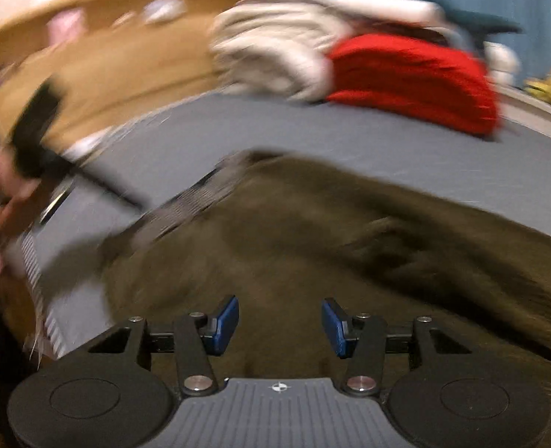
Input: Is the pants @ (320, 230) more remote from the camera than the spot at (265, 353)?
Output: Yes
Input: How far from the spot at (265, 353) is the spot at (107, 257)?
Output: 10.3 inches
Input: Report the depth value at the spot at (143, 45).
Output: 33.7 inches
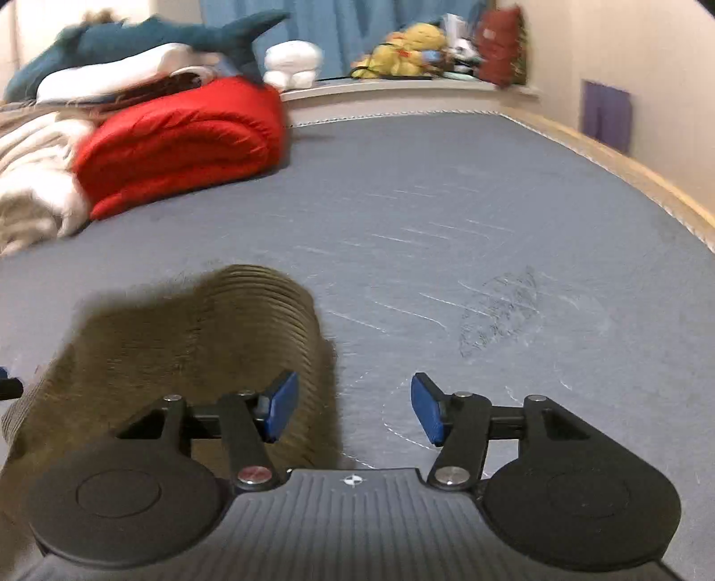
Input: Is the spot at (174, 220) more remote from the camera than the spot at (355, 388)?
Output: Yes
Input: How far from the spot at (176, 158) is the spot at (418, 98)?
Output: 36.1 inches
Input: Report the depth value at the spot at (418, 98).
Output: 43.6 inches
